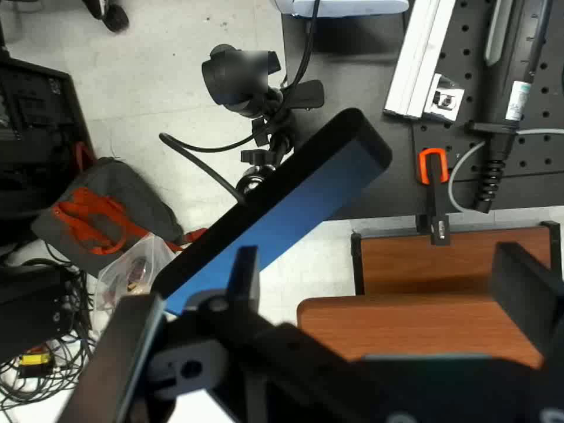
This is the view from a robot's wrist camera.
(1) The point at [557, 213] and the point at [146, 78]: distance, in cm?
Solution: 124.8cm
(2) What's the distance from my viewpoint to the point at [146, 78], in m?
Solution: 1.325m
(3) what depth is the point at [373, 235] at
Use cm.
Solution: 123.4cm
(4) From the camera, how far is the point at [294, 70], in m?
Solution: 0.515m
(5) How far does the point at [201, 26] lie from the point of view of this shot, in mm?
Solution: 1269mm
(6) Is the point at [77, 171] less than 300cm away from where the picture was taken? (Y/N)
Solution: Y
